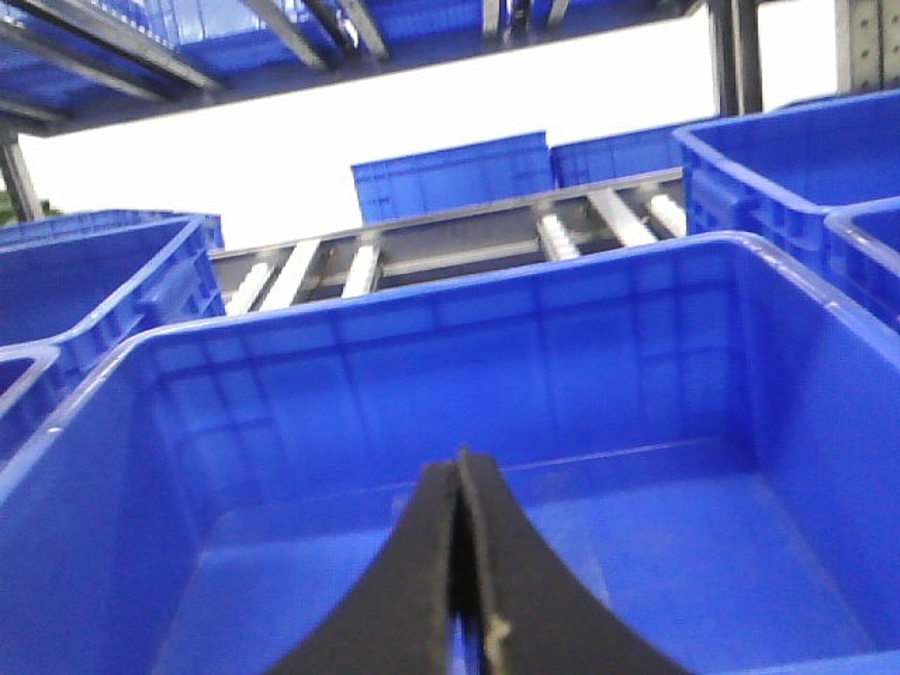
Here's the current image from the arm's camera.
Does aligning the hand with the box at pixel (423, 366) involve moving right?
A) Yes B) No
B
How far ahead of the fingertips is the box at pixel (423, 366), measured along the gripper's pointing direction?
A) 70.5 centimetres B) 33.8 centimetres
B
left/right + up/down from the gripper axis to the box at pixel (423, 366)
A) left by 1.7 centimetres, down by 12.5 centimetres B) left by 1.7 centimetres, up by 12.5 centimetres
A
